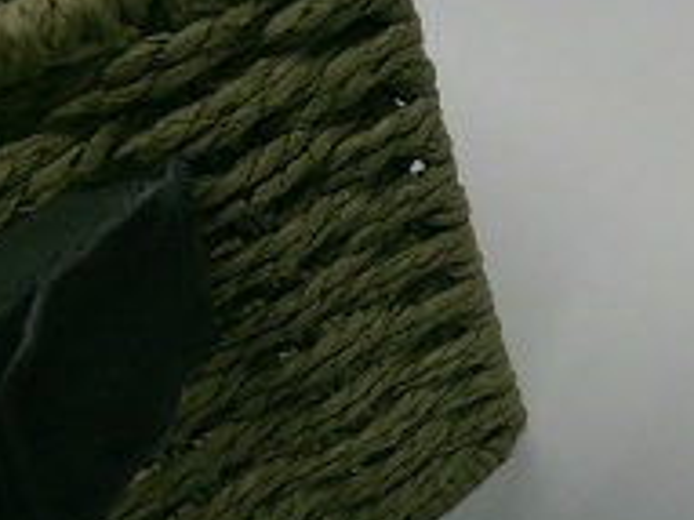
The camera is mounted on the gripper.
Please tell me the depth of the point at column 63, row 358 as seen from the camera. 7.3 centimeters
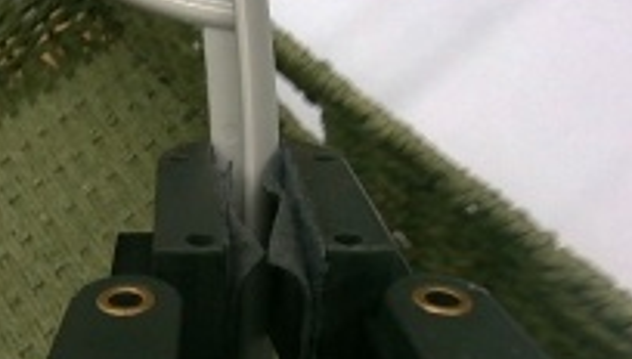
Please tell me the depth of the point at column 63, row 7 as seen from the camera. 37.8 centimeters
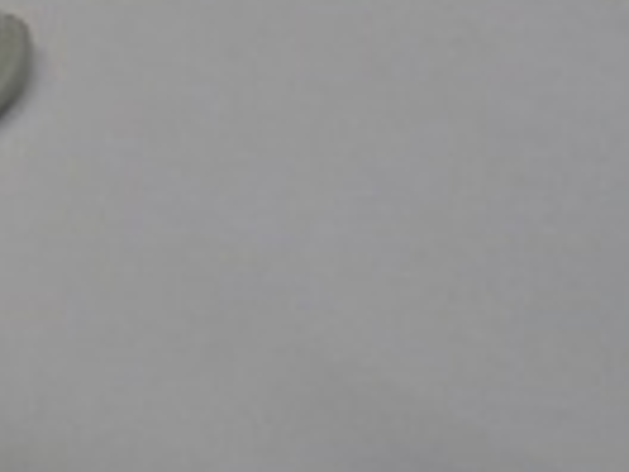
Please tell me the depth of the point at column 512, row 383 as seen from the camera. 18.4 centimeters
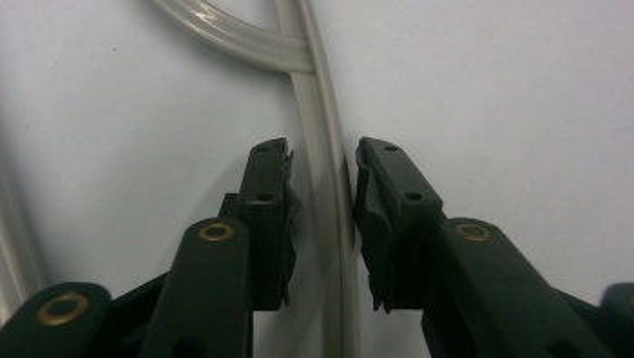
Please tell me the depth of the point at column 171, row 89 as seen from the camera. 11.0 centimeters
